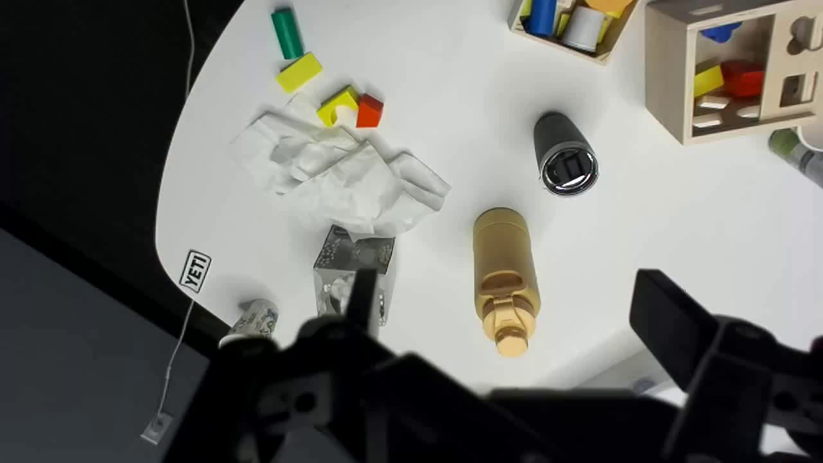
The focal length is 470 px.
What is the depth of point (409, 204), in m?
0.751
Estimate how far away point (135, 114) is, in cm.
159.3
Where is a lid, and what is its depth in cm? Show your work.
Location: (569, 172)
Opposite edges: (547, 186), (594, 156)
Apparent size = √((594 − 547)² + (186 − 156)²) = 56 px
Actual size ≈ 6.7 cm
Distance = focal length × actual size ÷ apparent size = 470 × 6.7 ÷ 56 = 56.2 cm
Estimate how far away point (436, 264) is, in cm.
86.5
